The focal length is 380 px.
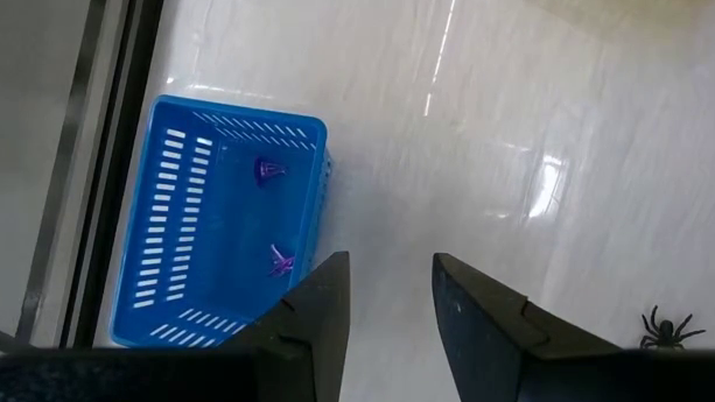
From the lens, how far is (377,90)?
0.25 metres

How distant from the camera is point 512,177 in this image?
0.757 ft

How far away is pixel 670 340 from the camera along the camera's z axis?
0.681 feet

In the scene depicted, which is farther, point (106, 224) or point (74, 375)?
point (106, 224)

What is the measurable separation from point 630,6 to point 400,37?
134mm

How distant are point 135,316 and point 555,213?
26.6cm

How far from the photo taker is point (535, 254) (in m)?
0.23

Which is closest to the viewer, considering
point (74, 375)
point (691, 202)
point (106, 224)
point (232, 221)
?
point (74, 375)

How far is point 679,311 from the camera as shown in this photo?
20.8 centimetres

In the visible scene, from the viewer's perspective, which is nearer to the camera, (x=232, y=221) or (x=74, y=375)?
(x=74, y=375)

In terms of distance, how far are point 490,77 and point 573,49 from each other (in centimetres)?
4.9

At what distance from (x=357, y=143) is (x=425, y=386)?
163 millimetres

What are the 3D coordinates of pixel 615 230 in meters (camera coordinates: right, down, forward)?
(0.149, 0.017, 0.217)

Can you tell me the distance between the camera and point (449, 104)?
241 mm

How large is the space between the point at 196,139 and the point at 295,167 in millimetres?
70

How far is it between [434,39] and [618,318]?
202 mm

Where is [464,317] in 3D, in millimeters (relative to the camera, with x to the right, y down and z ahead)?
(23, 25, 80)

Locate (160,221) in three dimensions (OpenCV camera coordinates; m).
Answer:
(-0.127, 0.014, 0.242)

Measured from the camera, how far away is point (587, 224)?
220mm

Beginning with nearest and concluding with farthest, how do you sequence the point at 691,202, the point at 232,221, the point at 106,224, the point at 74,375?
the point at 74,375
the point at 691,202
the point at 232,221
the point at 106,224

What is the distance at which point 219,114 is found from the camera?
0.22 m

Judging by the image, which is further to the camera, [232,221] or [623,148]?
[232,221]

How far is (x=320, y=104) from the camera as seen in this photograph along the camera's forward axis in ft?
0.86
